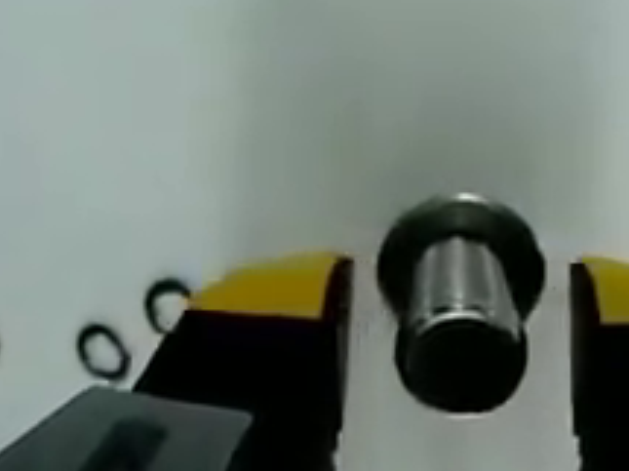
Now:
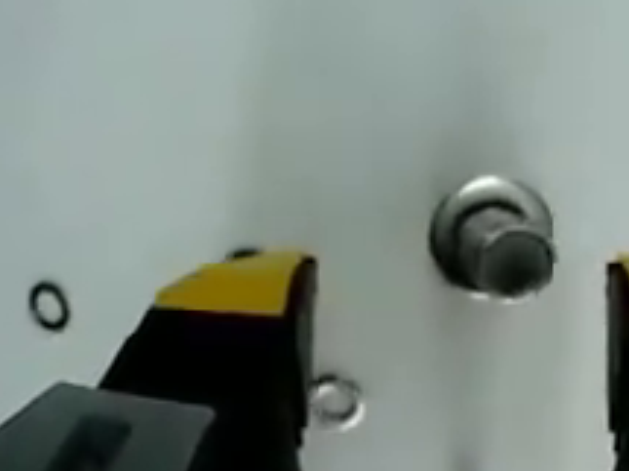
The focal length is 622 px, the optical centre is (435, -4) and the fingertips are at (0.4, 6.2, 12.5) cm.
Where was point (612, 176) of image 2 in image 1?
[619, 170]
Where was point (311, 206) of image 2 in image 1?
[289, 214]
